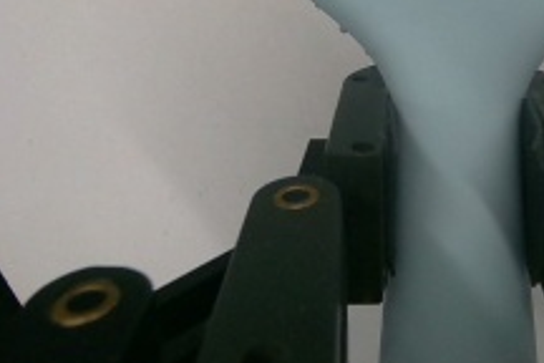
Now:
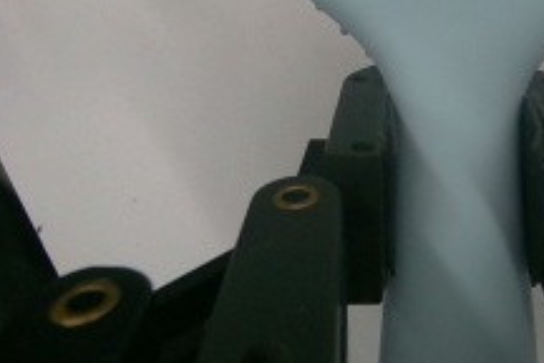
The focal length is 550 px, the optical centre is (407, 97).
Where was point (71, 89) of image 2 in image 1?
out of view
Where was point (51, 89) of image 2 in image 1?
out of view
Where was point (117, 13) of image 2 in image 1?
out of view
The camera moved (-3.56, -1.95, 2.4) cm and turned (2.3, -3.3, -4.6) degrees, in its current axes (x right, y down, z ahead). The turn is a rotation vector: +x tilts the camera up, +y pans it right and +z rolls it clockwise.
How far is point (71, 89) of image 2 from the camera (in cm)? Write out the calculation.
Same point in image 1: out of view, so can't triangulate
Depth by eye ≈ 19.2 cm
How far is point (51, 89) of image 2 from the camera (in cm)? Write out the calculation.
Same point in image 1: out of view, so can't triangulate
Depth by eye ≈ 19.3 cm
